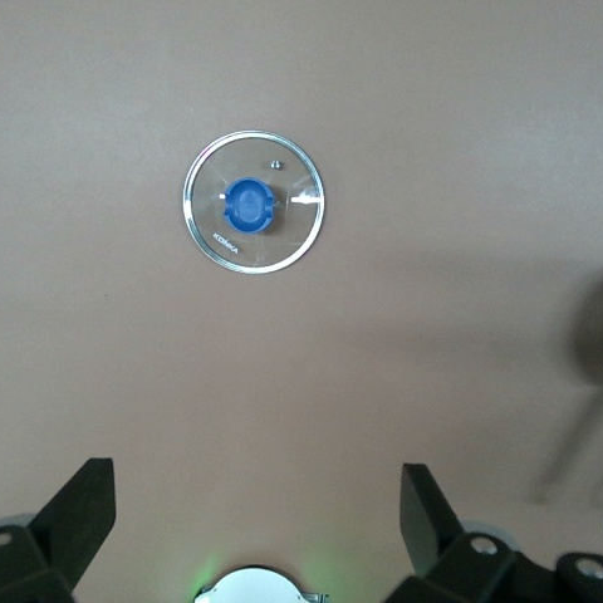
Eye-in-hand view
Can you work out the 3D position of the lid relative to the camera? Please use x right, y down, z forward and give the numbers in cm.

(-3.9, -11.5, 54.0)

